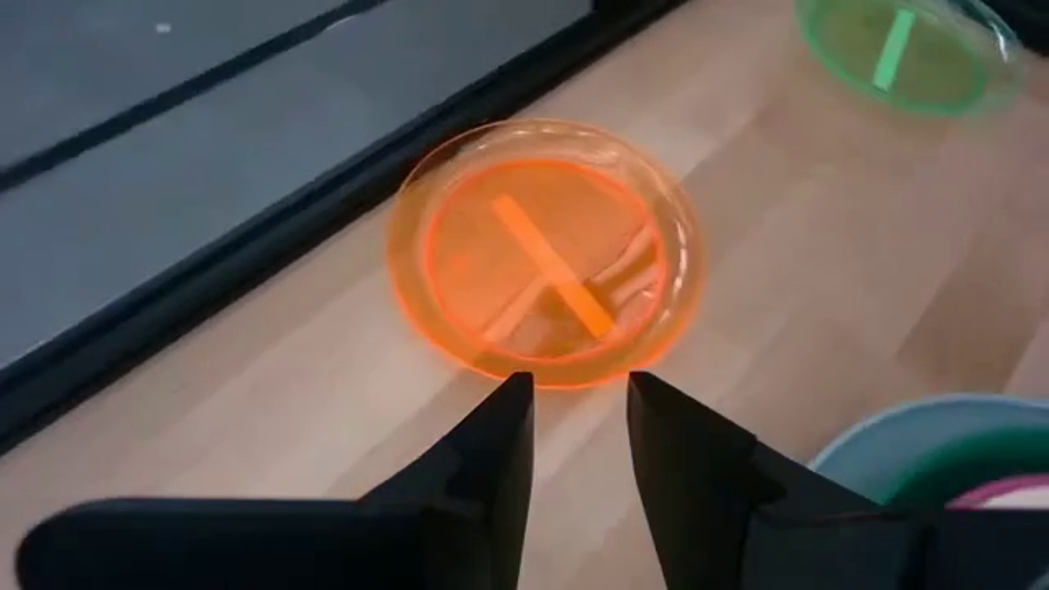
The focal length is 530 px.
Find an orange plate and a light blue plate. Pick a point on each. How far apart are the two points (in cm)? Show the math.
Orange plate: pixel (544, 253), depth ≈ 27.2 cm
Light blue plate: pixel (879, 449), depth ≈ 22.9 cm
Difference in the image plane ≈ 17.0 cm
Depth difference = 27.2 − 22.9 = 4.3 cm
Total distance = √(difference in the image plane² + depth difference²) = √(17.0² + 4.3²) = 17.5 cm
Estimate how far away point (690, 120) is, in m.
0.324
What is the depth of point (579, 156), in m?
0.304
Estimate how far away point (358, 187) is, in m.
0.269
